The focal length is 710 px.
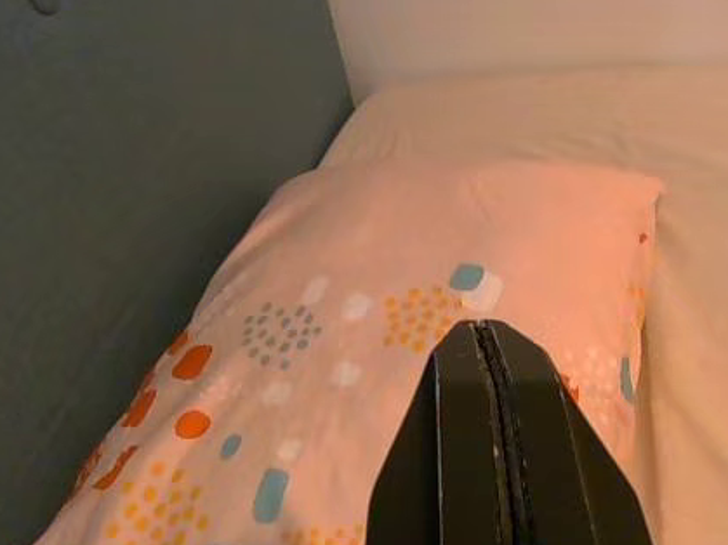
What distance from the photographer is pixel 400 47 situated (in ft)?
2.894

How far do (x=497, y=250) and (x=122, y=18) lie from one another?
11.96 inches

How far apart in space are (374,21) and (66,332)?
0.561 meters

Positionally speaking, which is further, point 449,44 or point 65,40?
point 449,44

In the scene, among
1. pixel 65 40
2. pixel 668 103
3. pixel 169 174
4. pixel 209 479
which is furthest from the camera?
pixel 668 103

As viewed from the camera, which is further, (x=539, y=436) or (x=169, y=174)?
(x=169, y=174)

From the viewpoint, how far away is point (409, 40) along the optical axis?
34.35 inches

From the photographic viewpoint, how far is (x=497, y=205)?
1.646 feet

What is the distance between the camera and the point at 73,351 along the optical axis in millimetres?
482

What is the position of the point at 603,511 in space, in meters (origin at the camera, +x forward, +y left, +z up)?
(0.072, -0.024, -0.024)

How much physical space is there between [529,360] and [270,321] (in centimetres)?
37.2

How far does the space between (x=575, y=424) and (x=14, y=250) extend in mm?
419

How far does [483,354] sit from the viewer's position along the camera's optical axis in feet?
0.298

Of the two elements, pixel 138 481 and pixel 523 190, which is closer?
pixel 138 481

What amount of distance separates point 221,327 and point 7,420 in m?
0.131

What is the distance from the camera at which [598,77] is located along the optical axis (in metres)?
0.817

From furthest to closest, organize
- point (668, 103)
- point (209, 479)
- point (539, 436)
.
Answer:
point (668, 103) → point (209, 479) → point (539, 436)

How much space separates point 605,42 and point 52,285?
66.1 cm

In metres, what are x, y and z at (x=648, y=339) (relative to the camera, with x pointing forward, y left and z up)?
(0.529, -0.217, -0.051)

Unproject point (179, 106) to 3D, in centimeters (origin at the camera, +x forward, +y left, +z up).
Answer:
(57.2, 14.4, 13.1)

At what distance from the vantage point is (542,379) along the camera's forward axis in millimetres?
86

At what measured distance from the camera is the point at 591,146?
0.733m

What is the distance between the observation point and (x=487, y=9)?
2.709ft
